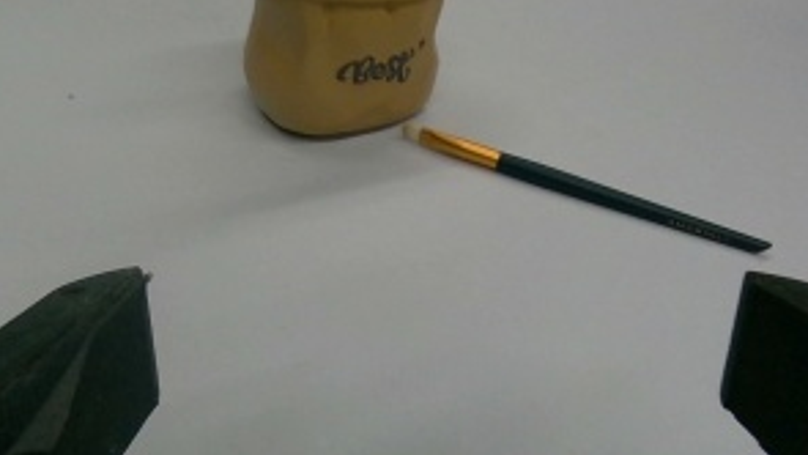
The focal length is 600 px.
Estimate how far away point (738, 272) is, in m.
0.22
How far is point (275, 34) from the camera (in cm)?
22.8
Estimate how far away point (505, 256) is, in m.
0.21
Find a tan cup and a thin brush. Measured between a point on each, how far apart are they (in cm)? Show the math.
Tan cup: at (346, 47), depth ≈ 22.2 cm
Thin brush: at (587, 187), depth ≈ 24.0 cm
Difference across the image ≈ 10.9 cm
Depth difference = 24.0 - 22.2 = 1.8 cm
Total distance = sqrt(difference across the image^2 + depth difference^2) = sqrt(10.9^2 + 1.8^2) = 11.0 cm
